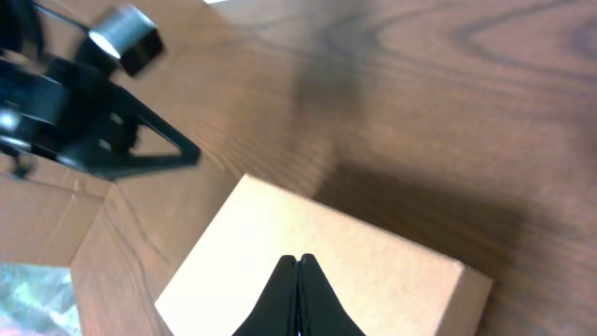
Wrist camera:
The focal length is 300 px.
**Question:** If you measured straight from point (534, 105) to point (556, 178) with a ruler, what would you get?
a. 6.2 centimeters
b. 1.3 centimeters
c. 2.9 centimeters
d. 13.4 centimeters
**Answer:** a.

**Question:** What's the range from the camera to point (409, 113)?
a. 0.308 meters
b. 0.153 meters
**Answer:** a.

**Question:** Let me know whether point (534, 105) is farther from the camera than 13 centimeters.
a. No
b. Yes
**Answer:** b.

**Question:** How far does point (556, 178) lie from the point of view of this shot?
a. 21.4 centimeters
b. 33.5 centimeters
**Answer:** a.

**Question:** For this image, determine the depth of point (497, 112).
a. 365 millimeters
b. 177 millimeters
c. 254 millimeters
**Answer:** c.

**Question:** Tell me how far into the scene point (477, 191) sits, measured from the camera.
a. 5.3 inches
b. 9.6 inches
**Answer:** b.

